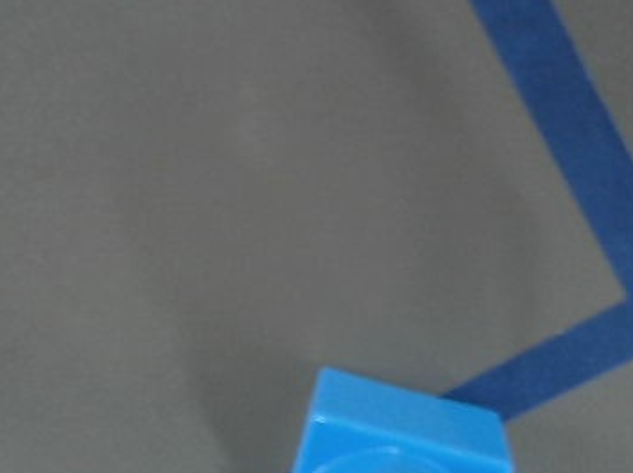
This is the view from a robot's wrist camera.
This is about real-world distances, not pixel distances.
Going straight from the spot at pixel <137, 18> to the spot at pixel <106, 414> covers 6.8 centimeters.
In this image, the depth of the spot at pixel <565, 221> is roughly 13.1 centimeters.
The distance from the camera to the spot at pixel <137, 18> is 12.9 centimeters.
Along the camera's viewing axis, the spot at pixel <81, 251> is 13.9 centimeters out.
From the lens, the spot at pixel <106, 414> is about 14.6 centimeters away.
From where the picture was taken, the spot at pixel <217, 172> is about 13.4 centimeters away.
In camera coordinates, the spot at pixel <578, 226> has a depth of 13.2 centimeters.
